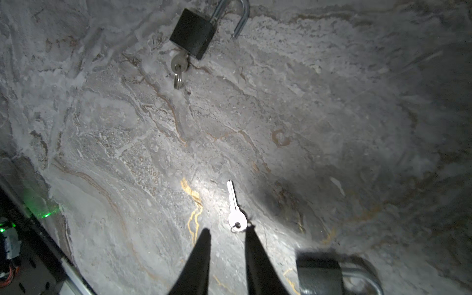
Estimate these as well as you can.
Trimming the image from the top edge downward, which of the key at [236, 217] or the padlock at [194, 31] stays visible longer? the key
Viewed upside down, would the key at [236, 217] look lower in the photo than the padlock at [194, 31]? no
